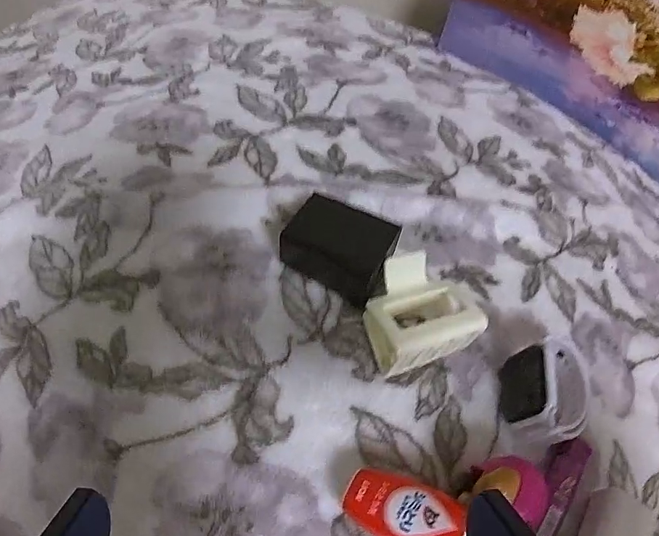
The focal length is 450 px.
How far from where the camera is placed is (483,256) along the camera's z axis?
0.264 metres

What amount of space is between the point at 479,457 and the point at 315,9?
0.457 metres

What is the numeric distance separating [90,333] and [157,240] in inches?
2.53

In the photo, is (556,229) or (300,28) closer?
(556,229)

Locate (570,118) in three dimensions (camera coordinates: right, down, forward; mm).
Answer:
(242, -164, 389)

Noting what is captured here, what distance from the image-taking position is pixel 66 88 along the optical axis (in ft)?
1.055

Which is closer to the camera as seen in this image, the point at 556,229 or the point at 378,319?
the point at 378,319

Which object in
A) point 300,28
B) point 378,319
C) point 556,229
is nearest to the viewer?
point 378,319

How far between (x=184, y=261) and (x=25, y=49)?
38.4 cm

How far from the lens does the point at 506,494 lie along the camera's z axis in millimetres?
151

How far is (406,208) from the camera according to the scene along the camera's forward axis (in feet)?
0.855

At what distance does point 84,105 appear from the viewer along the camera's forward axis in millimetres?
307

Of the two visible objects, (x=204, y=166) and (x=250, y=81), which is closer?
(x=204, y=166)

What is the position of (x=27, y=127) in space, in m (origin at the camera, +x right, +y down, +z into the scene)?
(-0.235, -0.129, 0.290)

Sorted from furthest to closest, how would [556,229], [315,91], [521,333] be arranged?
[315,91], [556,229], [521,333]

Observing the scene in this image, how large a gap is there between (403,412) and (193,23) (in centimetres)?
41.5

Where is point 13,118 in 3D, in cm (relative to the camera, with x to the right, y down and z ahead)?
(-25.9, -14.7, 29.8)

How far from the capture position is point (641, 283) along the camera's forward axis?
0.904ft

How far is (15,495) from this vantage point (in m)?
0.149

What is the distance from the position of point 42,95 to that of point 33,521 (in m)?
0.344

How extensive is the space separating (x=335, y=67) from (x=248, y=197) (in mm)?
180

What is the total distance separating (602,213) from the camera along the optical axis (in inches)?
12.23

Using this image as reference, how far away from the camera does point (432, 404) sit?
206 millimetres
